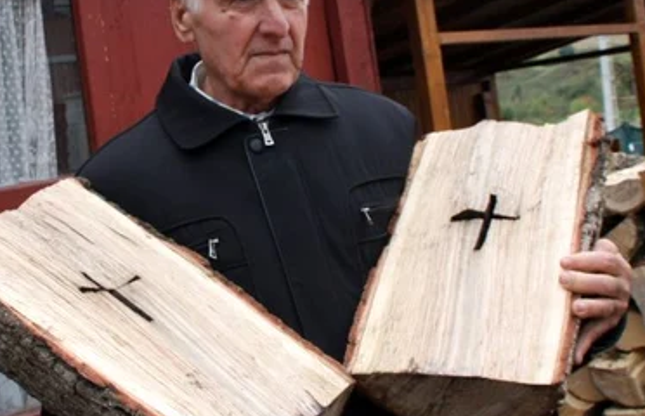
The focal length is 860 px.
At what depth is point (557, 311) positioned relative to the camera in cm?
131

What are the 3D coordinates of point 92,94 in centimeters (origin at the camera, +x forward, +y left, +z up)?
(288, 79, 39)

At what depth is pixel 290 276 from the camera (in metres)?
1.50

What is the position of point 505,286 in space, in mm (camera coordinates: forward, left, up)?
(1385, -283, -122)

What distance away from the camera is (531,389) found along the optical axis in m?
1.26

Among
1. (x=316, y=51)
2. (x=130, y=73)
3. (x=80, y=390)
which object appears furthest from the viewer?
(x=316, y=51)

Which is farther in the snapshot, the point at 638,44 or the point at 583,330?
the point at 638,44

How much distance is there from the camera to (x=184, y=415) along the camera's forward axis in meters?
1.11

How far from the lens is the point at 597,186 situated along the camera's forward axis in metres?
1.53

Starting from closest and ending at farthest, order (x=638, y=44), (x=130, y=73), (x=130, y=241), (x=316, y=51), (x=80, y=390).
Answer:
(x=80, y=390), (x=130, y=241), (x=130, y=73), (x=316, y=51), (x=638, y=44)

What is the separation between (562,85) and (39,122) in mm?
56963

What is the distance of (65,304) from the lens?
4.09 feet

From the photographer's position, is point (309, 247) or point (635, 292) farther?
point (635, 292)

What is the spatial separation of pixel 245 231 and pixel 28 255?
38cm

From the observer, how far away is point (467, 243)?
1.47m

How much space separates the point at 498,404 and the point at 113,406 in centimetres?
58

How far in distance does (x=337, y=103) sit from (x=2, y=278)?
77 cm

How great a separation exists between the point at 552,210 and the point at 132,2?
201 centimetres

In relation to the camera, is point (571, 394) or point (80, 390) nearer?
point (80, 390)

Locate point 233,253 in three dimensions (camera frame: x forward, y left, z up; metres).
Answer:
(1.50, 0.16, -0.08)

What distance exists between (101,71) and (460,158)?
1689mm

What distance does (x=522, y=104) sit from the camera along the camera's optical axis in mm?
51599

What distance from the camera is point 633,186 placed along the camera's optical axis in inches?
148
